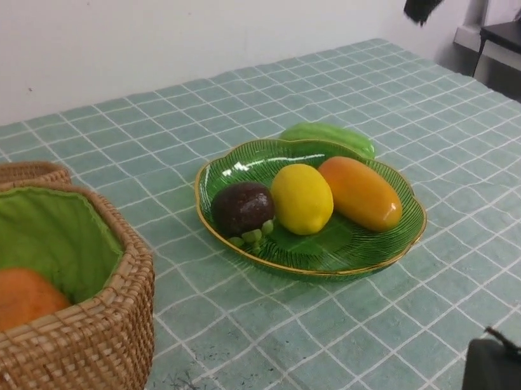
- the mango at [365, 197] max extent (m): 0.105
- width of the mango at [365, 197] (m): 0.058
